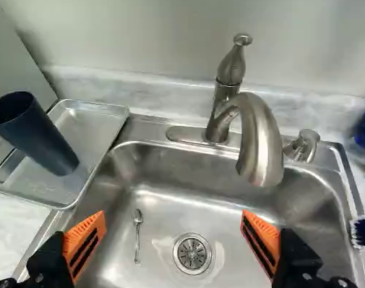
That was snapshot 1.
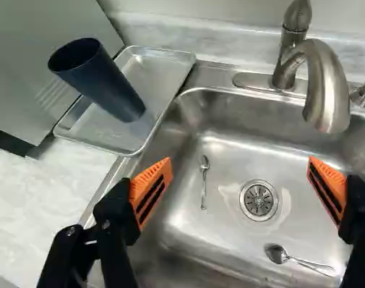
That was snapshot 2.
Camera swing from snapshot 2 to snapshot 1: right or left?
right
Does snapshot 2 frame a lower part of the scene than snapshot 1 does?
yes
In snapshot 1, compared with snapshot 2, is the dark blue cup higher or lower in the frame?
lower
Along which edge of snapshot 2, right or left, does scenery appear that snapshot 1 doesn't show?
left
